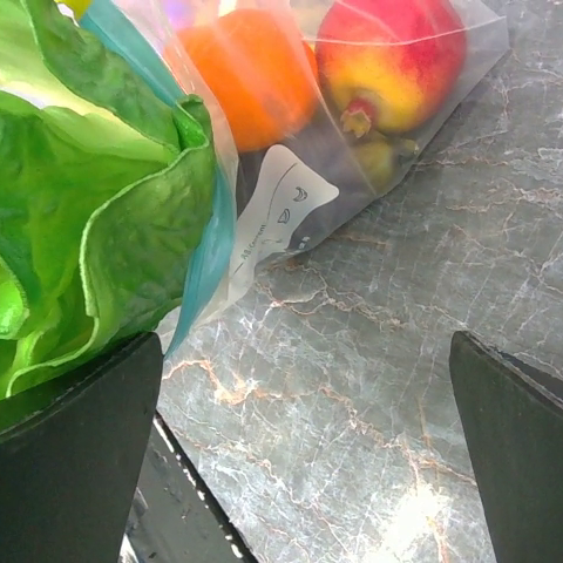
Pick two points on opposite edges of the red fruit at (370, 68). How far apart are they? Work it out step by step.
Actual size ≈ 6.9 cm
Endpoints: (319, 68), (461, 68)
Apparent size = 461 − 319 = 142 px
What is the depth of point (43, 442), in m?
0.083
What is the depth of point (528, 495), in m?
0.096
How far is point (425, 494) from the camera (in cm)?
21.8
